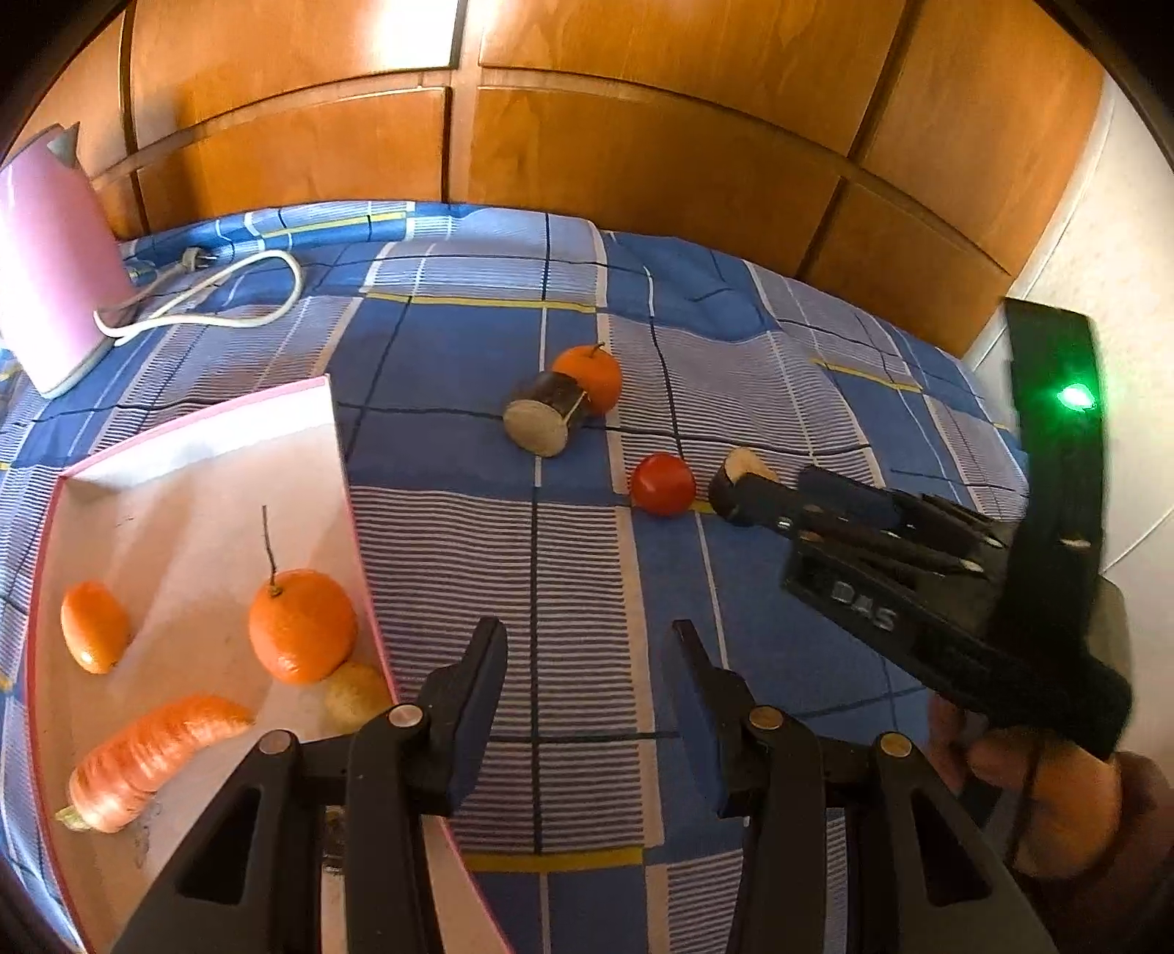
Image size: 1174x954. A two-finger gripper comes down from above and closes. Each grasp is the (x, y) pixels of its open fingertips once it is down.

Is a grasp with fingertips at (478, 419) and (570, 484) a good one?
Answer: No

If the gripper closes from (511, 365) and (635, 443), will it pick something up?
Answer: Yes

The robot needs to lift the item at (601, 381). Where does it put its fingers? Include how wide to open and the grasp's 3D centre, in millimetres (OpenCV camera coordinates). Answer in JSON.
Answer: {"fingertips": [[523, 381], [615, 432]], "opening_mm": 57, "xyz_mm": [-8, -54, 228]}

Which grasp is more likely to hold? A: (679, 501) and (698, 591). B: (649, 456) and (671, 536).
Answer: B

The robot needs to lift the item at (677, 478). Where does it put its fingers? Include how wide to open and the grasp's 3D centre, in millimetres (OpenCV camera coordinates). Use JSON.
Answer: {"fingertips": [[644, 451], [683, 541]], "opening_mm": 53, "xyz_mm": [38, -8, 216]}

